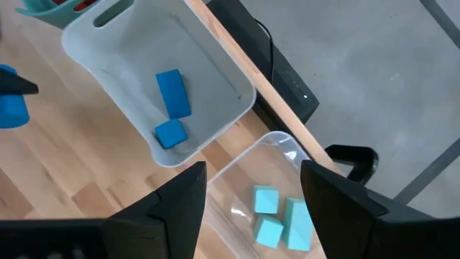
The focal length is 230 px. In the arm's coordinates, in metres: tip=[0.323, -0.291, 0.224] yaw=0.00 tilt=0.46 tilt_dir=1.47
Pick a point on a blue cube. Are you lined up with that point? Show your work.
Blue cube: pixel (171, 135)
Where the gripper would land: (234, 157)
Error right in the picture ≈ -0.084 m
Error up in the picture ≈ 0.030 m
Picture right, in the arm's axes = (cos(yaw), sin(yaw)) = (cos(0.00), sin(0.00)) = (1.000, 0.000)
Picture up, in the arm's axes = (-sin(yaw), cos(yaw)) = (0.000, 1.000)
Move = error right × picture right + error up × picture up = -0.084 × (1.000, 0.000) + 0.030 × (0.000, 1.000) = (-0.084, 0.030) m
New position = tip + move = (0.323, -0.291) + (-0.084, 0.030) = (0.239, -0.261) m
Distance to move = √((-0.084)² + 0.030²) = 0.089 m
Lined up (within 0.02 m)? 0.089 ≥ 0.02, so no
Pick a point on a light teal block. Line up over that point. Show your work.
Light teal block: pixel (296, 237)
Where the gripper would land: (234, 157)
Error right in the picture ≈ 0.080 m
Error up in the picture ≈ -0.103 m
Picture right, in the arm's axes = (cos(yaw), sin(yaw)) = (cos(0.00), sin(0.00)) = (1.000, 0.000)
Picture up, in the arm's axes = (-sin(yaw), cos(yaw)) = (0.000, 1.000)
Move = error right × picture right + error up × picture up = 0.080 × (1.000, 0.000) + (-0.103) × (0.000, 1.000) = (0.080, -0.103) m
New position = tip + move = (0.323, -0.291) + (0.080, -0.103) = (0.403, -0.394) m
Distance to move = √(0.080² + (-0.103)²) = 0.130 m
Lined up before moving (within 0.02 m)? 0.130 ≥ 0.02, so no
